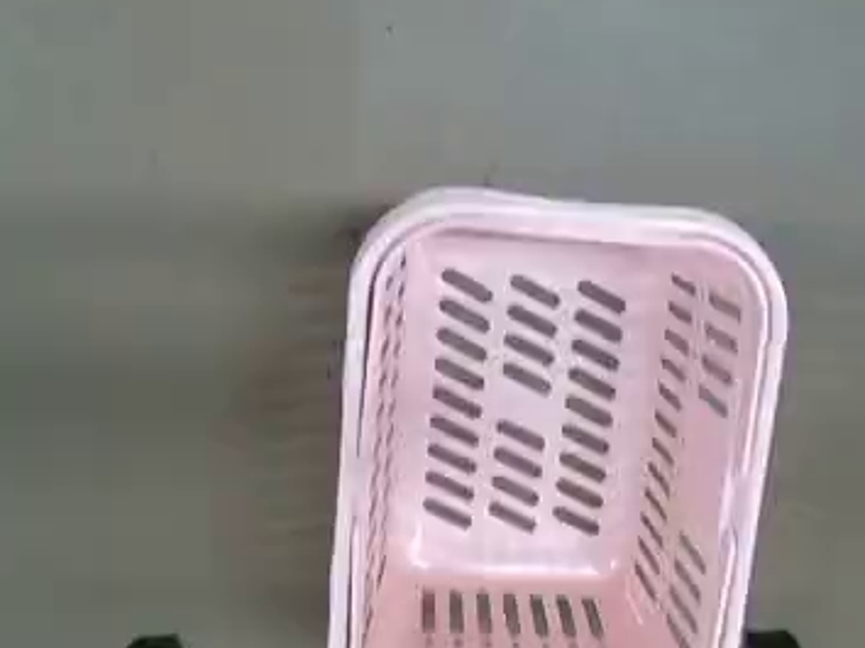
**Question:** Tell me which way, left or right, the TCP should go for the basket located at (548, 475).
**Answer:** Right

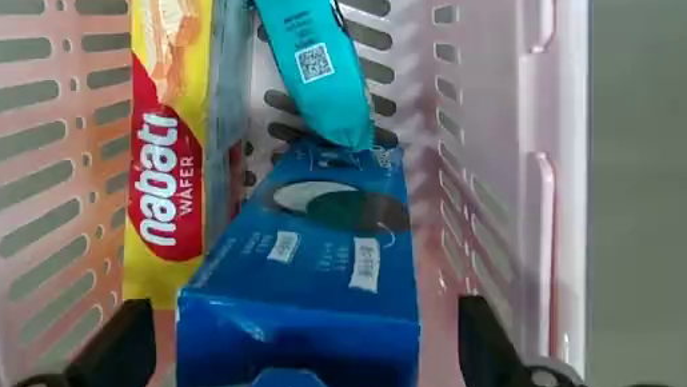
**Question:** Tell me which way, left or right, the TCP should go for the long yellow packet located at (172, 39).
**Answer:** Left

